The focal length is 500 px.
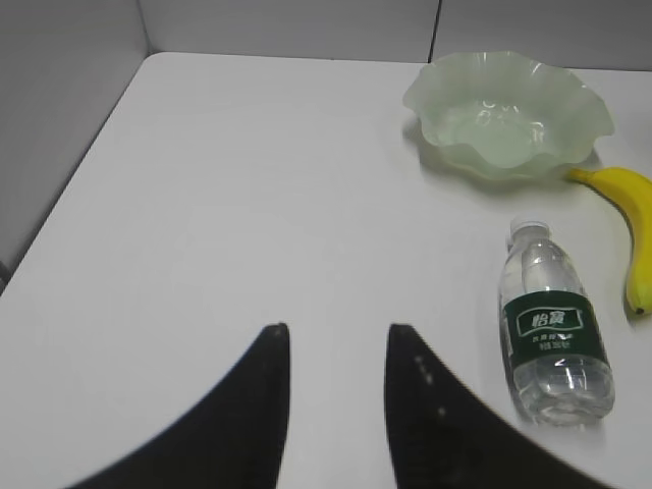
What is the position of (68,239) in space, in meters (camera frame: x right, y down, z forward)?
(-0.239, 0.013, 0.469)

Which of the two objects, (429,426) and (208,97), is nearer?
(429,426)

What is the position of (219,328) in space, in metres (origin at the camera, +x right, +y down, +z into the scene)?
(-0.086, 0.083, 0.407)

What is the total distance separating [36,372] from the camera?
37.9 cm

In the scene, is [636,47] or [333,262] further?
[636,47]

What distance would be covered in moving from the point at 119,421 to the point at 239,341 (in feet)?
0.325

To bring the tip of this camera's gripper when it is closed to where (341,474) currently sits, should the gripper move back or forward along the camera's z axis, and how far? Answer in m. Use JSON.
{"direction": "forward", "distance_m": 0.213}

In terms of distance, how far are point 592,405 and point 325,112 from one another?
0.422 meters

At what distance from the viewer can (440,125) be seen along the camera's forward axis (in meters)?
0.592

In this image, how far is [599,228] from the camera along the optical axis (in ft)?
1.604

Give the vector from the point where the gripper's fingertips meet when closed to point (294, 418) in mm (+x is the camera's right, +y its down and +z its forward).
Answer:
(-24, 105, 238)

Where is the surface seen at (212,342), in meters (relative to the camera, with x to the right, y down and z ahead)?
(-0.090, 0.092, 0.398)

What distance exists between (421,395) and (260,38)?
67.2cm

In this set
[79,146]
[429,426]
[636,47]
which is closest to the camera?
[429,426]

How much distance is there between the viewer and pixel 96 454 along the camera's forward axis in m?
0.340

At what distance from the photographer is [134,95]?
0.633 meters

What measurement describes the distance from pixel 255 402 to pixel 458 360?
13.32 inches

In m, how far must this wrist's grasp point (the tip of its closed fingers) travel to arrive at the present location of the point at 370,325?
0.296

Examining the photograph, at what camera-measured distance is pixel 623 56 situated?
68.5 cm

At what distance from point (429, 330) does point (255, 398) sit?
1.127 feet

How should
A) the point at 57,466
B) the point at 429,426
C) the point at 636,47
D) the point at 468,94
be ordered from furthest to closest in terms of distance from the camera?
the point at 636,47
the point at 468,94
the point at 57,466
the point at 429,426

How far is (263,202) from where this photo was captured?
0.507 meters

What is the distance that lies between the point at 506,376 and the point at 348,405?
12.3 cm

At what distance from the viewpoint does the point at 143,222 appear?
48.5 cm

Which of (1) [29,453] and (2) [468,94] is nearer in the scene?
(1) [29,453]

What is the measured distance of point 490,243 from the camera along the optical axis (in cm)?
47.4

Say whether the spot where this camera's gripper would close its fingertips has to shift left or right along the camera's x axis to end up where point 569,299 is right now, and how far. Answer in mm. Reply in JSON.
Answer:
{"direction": "right", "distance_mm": 177}
